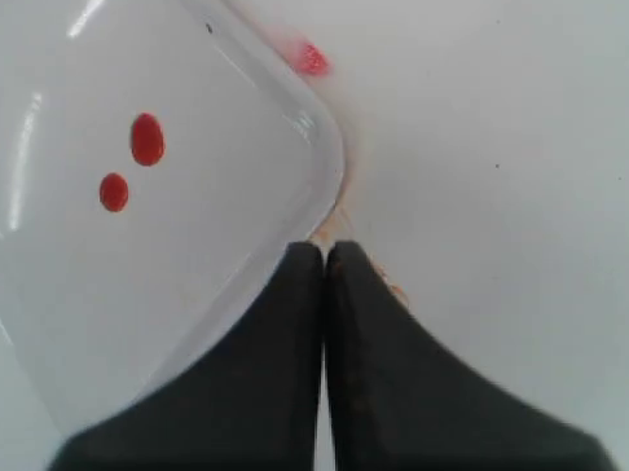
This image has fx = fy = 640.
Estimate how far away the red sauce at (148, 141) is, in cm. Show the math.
True span ≈ 2.3 cm
Edges: (148, 114), (148, 164)
Apparent span = 164 − 114 = 50 px
Distance from the camera = focal length × true span / apparent span = 640 × 2.3 / 50 = 29.4 cm
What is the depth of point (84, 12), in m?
0.32
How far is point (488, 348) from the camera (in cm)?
21.7
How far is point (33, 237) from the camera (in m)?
0.33
